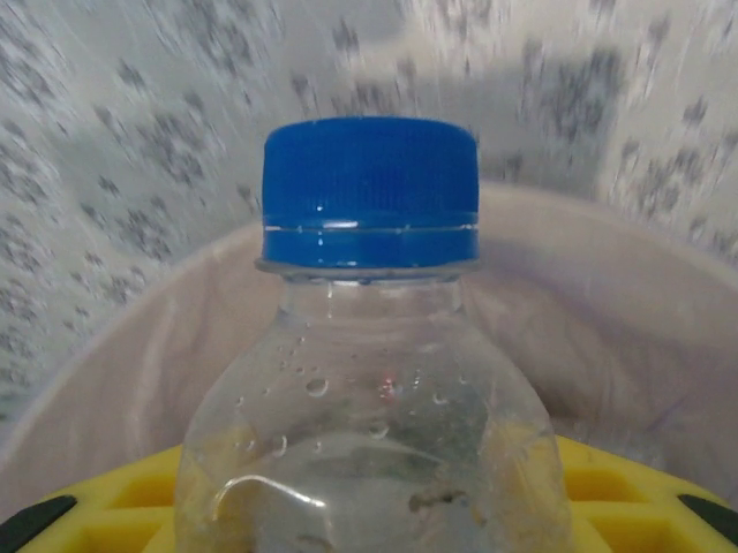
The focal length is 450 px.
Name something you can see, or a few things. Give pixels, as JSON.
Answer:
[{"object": "clear blue-capped bottle", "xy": [369, 393]}]

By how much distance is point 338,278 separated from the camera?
83 millimetres

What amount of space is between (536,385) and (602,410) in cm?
4.1

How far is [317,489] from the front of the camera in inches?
2.51

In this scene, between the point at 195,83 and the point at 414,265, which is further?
the point at 195,83

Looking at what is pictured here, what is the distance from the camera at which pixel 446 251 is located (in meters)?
0.086

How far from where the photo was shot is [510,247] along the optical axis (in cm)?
19.7

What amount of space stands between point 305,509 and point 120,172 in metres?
0.283

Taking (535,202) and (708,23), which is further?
(708,23)

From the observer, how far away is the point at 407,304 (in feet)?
0.286

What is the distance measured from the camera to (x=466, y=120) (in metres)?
0.244

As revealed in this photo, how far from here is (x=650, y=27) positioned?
8.00 inches

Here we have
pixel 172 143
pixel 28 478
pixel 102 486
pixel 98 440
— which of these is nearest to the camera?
pixel 102 486

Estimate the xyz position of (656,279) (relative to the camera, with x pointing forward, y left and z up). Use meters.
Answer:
(0.158, -0.102, -0.001)

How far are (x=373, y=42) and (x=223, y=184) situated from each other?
0.428ft

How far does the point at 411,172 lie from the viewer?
0.263 ft

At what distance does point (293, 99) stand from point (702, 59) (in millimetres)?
202

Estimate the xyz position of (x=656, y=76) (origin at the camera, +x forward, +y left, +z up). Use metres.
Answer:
(0.220, -0.141, 0.099)
